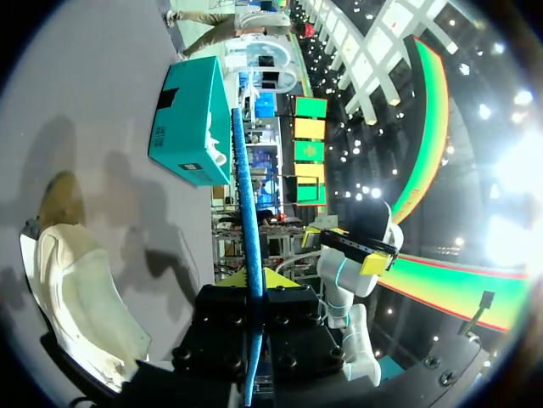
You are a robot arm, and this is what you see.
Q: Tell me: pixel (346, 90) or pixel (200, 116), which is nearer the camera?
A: pixel (200, 116)
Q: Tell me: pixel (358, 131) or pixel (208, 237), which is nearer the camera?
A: pixel (208, 237)
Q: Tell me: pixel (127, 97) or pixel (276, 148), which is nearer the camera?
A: pixel (127, 97)
